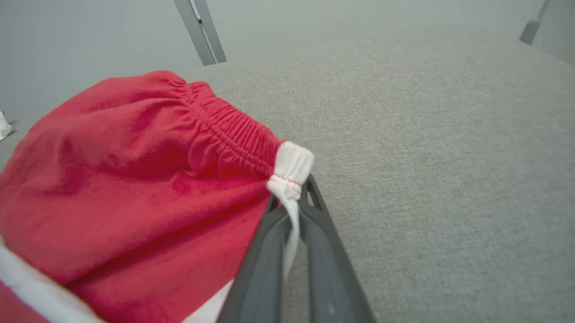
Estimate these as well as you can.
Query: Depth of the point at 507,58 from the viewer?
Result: 23.9 centimeters
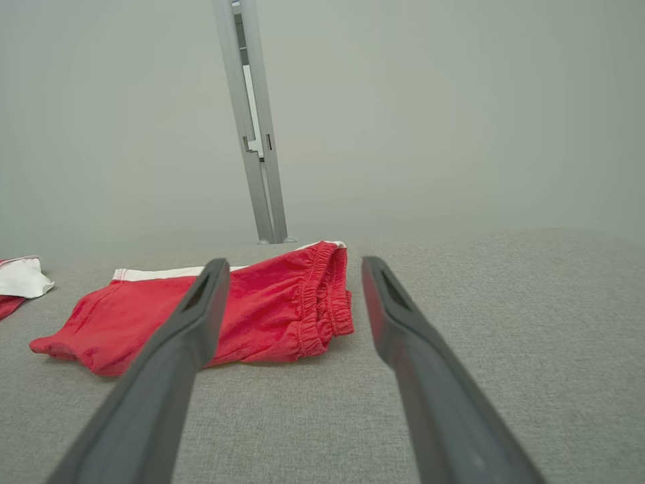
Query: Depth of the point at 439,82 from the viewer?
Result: 68.8 centimeters
